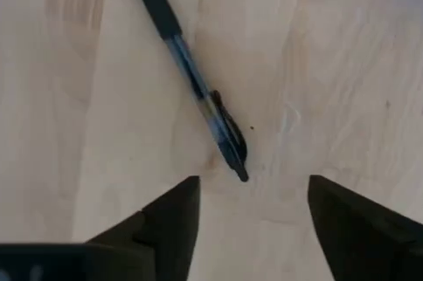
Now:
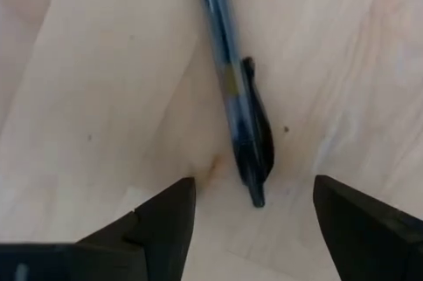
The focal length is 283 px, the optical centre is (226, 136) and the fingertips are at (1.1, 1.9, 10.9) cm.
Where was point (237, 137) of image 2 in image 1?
[220, 140]
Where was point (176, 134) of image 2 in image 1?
[182, 144]
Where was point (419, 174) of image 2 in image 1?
[353, 136]
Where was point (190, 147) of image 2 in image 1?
[192, 151]
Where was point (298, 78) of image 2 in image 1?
[251, 93]
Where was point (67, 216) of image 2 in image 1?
[129, 208]
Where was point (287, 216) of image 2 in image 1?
[267, 184]
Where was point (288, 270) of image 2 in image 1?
[276, 218]
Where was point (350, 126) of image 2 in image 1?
[295, 116]
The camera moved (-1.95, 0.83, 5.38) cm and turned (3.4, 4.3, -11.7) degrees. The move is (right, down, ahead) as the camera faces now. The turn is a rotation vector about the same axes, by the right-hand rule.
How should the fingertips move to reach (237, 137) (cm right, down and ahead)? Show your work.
In image 1: (220, 140)
Lens distortion: small
Corrected for the turn = (220, 140) rotated by (-3.4, -4.3, 11.7) degrees = (196, 153)
Shift in x = 196 − 237 = -41 px
Pixels from centre = 196 − 226 = -30 px
Depth = (focal length × move right − pixels from centre × move ahead) / shift = (283 × (-1.95) − (-30) × 5.38) / (-41) = (-551.85 − (-161.4)) / (-41) = -390.45 / (-41) = 9.5 cm
Right of the camera = (x − centre x) × depth / focal length = (237 − 226) × 9.5 / 283 = 0.4 cm
Down from the camera = (y − centre y) × depth / focal length = (137 − 136) × 9.5 / 283 = 0.0 cm
Offset = (right, down, depth) − fingertips = (0.4, 0.0, 9.5) − (1.1, 1.9, 10.9) = (-0.7, -1.9, -1.4) cm
Would the fingertips close on that exact spot? no
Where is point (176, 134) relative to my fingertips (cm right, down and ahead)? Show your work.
In image 1: (182, 144)
Lens distortion: small
Corrected for the turn = (182, 144) rotated by (-3.4, -4.3, 11.7) degrees = (157, 150)
Shift in x = 157 − 176 = -19 px
Pixels from centre = 157 − 226 = -69 px
Depth = (focal length × move right − pixels from centre × move ahead) / shift = (283 × (-1.95) − (-69) × 5.38) / (-19) = (-551.85 − (-371.22)) / (-19) = -180.63 / (-19) = 9.5 cm
Right of the camera = (x − centre x) × depth / focal length = (176 − 226) × 9.5 / 283 = -1.7 cm
Down from the camera = (y − centre y) × depth / focal length = (134 − 136) × 9.5 / 283 = -0.1 cm
Offset = (right, down, depth) − fingertips = (-1.7, -0.1, 9.5) − (1.1, 1.9, 10.9) = (-2.8, -2.0, -1.4) cm
Would the fingertips close on that exact spot? no
